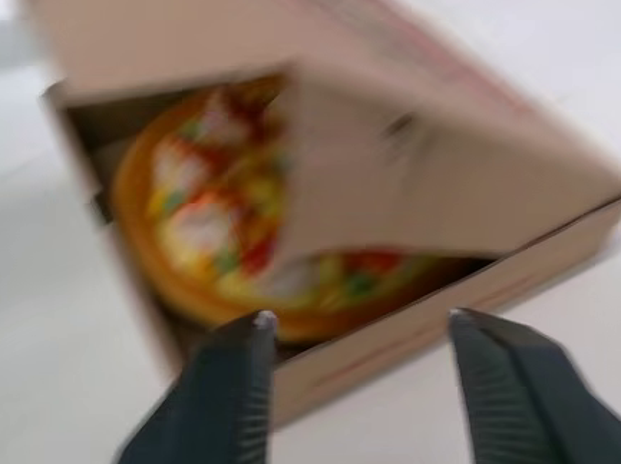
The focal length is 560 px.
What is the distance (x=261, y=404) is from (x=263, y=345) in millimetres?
12

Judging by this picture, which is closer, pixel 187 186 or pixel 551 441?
pixel 551 441

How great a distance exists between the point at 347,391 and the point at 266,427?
0.448ft

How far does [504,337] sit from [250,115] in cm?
24.2

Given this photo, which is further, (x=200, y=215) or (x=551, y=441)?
(x=200, y=215)

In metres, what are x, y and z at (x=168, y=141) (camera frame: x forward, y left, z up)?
(0.298, 0.074, 0.047)

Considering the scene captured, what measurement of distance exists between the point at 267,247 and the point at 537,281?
4.55 inches

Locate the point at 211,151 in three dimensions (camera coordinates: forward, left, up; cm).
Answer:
(28.3, 4.9, 4.0)

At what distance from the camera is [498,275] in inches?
8.38

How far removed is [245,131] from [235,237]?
7.3 cm

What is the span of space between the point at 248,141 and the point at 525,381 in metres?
0.24

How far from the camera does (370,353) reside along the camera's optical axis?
0.648 feet

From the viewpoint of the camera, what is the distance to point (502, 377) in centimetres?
7.3

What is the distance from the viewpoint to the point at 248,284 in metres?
0.23

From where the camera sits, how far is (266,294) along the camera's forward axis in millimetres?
227

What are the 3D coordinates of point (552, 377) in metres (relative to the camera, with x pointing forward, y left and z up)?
(0.069, -0.030, -0.018)

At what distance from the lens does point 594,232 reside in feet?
0.77

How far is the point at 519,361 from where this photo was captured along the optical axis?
0.235 feet

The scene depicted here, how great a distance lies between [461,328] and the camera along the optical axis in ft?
0.31

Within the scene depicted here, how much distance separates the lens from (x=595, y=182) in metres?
0.22
